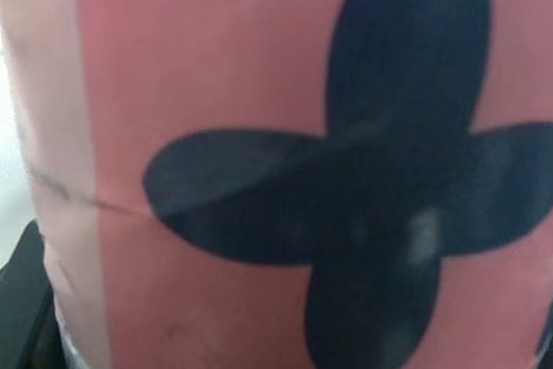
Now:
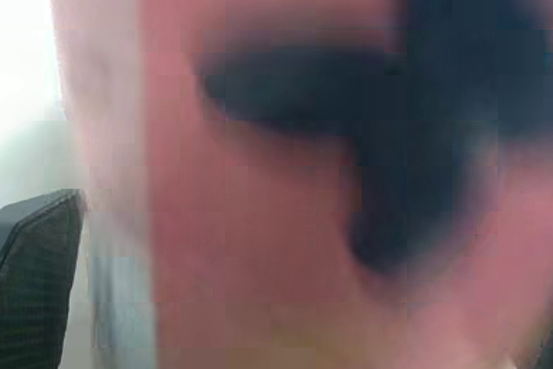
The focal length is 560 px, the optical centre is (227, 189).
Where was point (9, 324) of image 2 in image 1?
on the gripper
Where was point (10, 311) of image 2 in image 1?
on the gripper
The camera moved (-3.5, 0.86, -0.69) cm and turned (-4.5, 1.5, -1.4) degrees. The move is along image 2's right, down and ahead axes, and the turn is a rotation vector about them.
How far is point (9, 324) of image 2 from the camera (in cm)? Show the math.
Same point in image 1: it moves with the camera, so can't triangulate
Estimated depth ≈ 6.7 cm
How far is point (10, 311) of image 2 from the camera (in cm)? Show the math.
Same point in image 1: it moves with the camera, so can't triangulate
Estimated depth ≈ 6.8 cm
